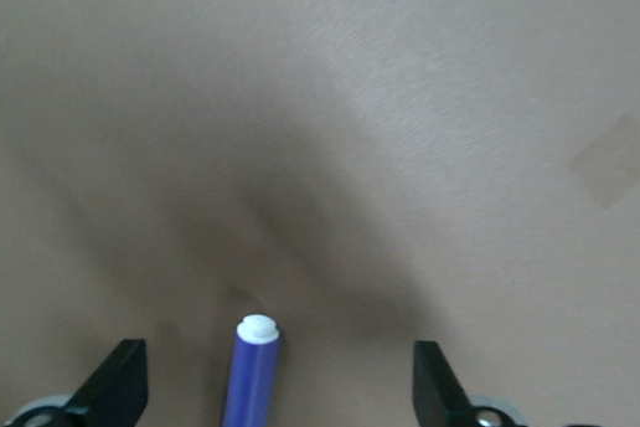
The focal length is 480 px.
- Checking alignment with the small pale scrap at (622, 158): does the arm go left or right?
= right
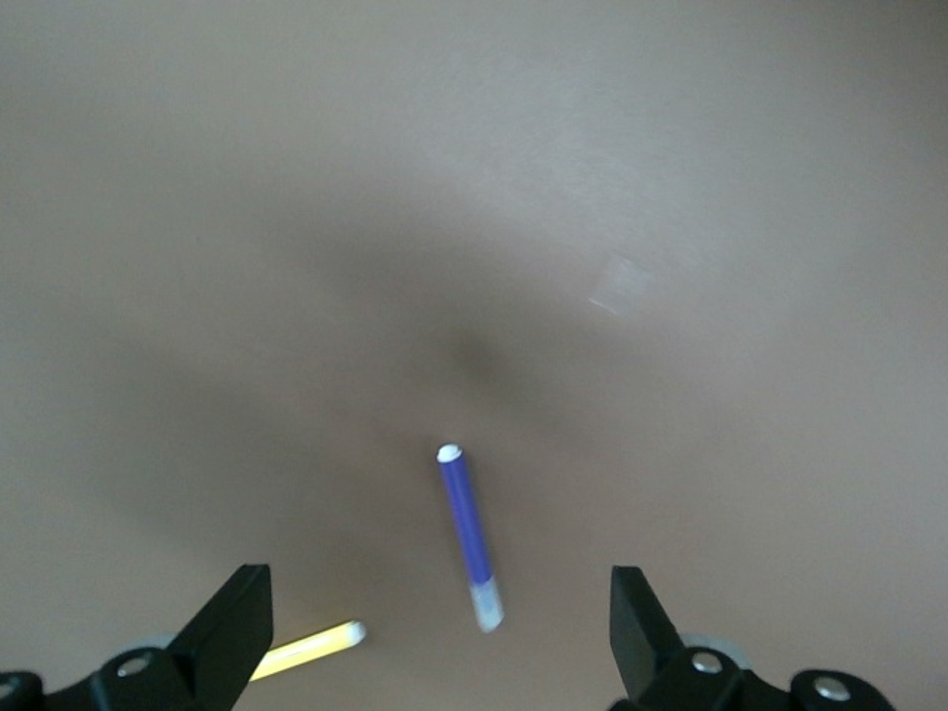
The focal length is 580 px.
- Checking alignment with the purple pen at (489, 611): does the arm go left or right?
= right
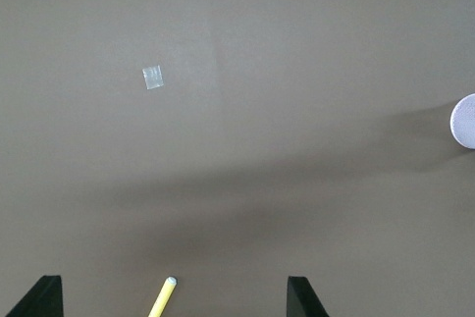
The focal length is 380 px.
- Checking alignment with the small pale scrap at (153, 78): does the arm go left or right?
= left
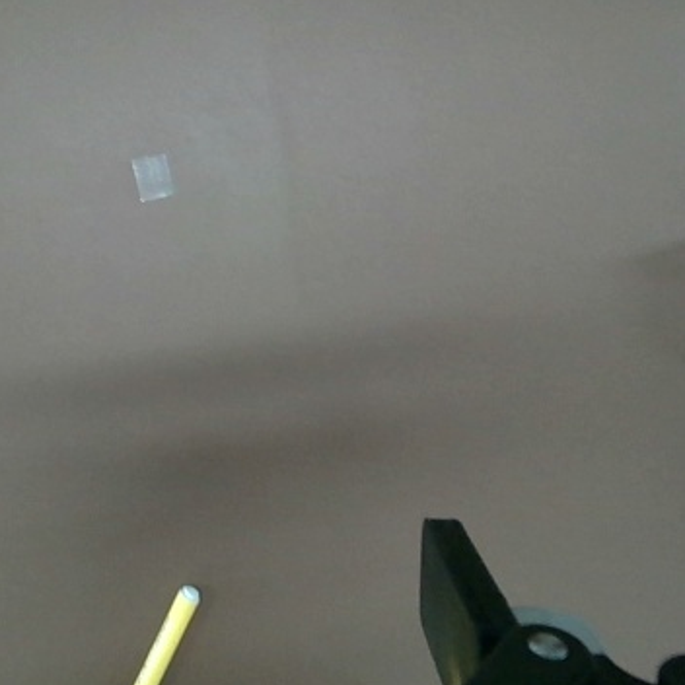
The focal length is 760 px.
- Checking alignment with the yellow pen at (183, 610): does the arm go left or right?
= left
